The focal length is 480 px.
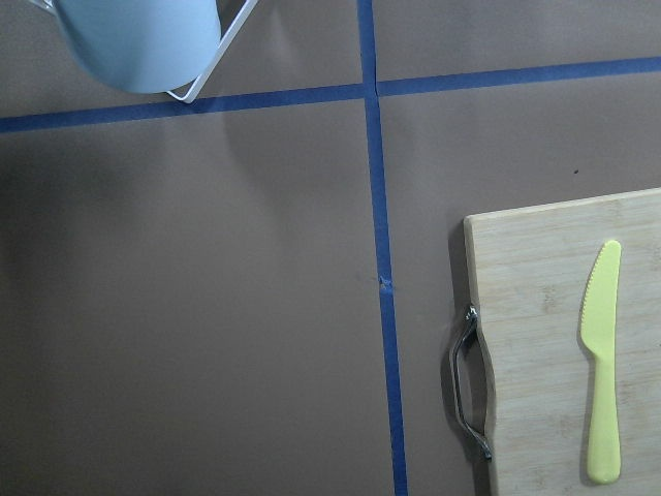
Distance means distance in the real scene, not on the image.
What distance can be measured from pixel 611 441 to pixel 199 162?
34.0 cm

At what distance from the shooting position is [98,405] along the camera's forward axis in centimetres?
33.9

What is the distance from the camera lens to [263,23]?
12.27 inches

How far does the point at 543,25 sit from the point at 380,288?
20.3 centimetres

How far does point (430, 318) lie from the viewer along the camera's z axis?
0.336m

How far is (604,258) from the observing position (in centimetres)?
31.4

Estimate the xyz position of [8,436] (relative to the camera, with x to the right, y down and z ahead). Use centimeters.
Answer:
(-23.0, 13.3, 34.1)

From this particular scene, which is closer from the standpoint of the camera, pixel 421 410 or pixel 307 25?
pixel 307 25

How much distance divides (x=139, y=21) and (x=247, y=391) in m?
0.242

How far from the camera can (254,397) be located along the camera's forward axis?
1.119 ft

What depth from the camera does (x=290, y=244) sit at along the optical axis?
0.329 m

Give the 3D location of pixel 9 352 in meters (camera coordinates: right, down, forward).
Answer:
(-0.224, 0.071, 0.334)

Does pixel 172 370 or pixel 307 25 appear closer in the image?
pixel 307 25

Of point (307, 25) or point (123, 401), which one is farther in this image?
point (123, 401)

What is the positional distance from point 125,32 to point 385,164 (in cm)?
17.7

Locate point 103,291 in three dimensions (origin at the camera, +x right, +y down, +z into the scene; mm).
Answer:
(-156, 28, 330)

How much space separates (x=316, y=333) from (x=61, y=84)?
0.237 meters

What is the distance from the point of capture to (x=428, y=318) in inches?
13.24

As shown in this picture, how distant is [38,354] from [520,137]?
0.362 meters

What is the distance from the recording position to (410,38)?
12.32 inches

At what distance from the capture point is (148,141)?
12.57 inches
